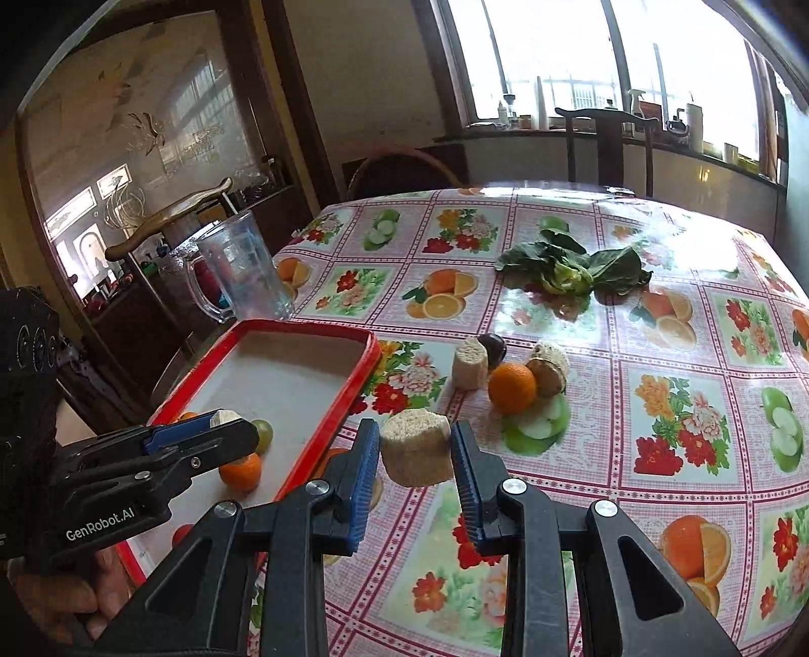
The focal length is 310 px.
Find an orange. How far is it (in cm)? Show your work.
Pixel: (512, 384)
Edge pixels: (512, 362), (512, 413)
Span in pixels = 413 - 362 = 51 px
Actual span ~ 3.5 cm
Depth = focal length * actual span / span in pixels = 310 * 3.5 / 51 = 21.3 cm
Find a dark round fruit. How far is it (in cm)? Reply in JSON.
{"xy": [493, 343], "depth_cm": 23.5}
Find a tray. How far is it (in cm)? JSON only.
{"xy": [293, 375], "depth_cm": 29.3}
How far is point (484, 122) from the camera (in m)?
1.277
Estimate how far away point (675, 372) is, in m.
0.192
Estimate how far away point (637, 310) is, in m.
0.250
